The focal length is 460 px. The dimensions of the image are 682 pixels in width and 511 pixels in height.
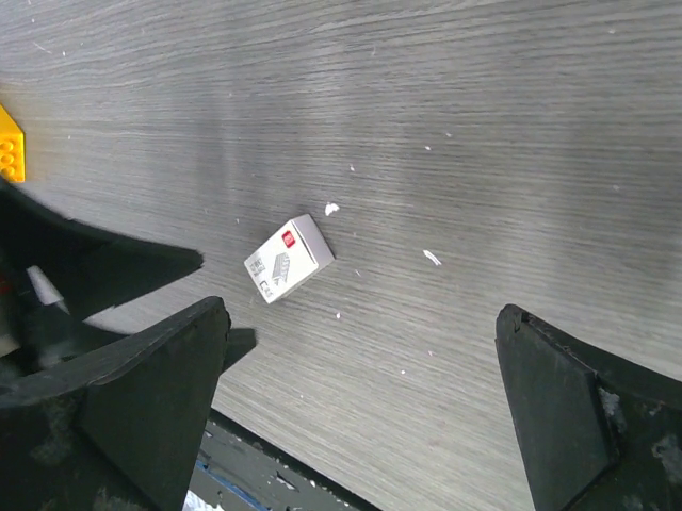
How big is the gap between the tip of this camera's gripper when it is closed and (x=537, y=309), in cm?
8.7

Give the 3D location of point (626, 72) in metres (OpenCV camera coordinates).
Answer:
(0.096, -0.062, 0.149)

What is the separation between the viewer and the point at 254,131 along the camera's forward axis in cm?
27.4

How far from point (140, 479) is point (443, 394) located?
170 mm

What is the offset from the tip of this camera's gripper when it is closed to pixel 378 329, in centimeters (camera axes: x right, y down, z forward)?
(1.5, 2.3, 10.3)

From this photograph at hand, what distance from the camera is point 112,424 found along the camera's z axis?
8.5 cm

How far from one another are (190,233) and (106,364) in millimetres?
267

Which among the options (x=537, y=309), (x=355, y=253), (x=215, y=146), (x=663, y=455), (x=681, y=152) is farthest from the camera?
(x=215, y=146)

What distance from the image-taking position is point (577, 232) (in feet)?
0.563

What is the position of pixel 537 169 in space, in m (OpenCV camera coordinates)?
(0.077, -0.034, 0.175)

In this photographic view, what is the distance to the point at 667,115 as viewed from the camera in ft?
0.472

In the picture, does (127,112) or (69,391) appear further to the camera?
(127,112)

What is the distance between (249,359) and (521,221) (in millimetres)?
229

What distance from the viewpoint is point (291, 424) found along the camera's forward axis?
0.329 meters

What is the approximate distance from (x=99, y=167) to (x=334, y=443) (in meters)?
0.308

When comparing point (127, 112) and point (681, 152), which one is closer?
point (681, 152)

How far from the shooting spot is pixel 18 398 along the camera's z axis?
0.070 metres

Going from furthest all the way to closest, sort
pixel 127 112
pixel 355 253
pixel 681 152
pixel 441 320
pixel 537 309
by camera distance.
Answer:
1. pixel 127 112
2. pixel 355 253
3. pixel 441 320
4. pixel 537 309
5. pixel 681 152

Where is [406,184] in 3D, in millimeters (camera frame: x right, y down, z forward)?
(31, -33, 216)

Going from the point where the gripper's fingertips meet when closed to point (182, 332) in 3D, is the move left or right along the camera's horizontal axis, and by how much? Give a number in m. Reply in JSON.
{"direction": "left", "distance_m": 0.045}

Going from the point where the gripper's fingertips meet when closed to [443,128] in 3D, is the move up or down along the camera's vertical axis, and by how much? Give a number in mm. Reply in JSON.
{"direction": "up", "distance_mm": 72}

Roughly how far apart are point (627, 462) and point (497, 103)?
0.144 meters

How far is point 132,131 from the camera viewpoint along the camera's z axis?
0.362 metres

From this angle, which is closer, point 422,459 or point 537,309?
point 537,309

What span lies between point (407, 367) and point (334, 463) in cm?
11.0

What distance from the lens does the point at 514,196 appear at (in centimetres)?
18.4

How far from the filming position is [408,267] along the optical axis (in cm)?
22.8
